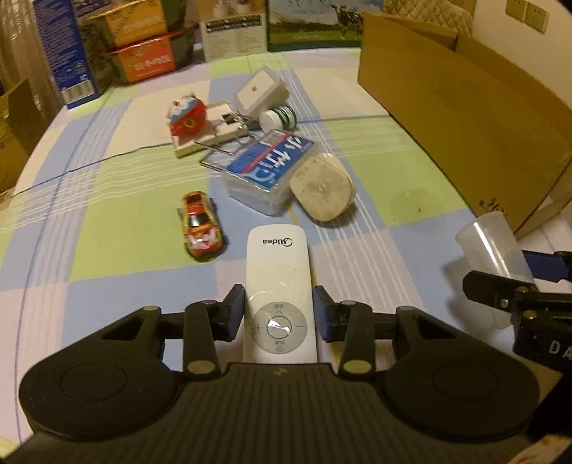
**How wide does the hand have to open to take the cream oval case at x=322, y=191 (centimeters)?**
Looks like 4.5 centimeters.

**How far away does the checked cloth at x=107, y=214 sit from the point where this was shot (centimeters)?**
I'd say 23.1 centimeters.

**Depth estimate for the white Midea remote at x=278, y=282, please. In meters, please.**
Estimated at 0.157 meters.

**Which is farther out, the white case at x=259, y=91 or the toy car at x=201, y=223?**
The more distant is the white case.

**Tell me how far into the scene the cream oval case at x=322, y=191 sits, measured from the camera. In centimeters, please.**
The cream oval case at x=322, y=191 sits about 20.4 centimeters away.

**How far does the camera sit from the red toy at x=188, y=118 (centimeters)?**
It's about 26.9 centimeters away.

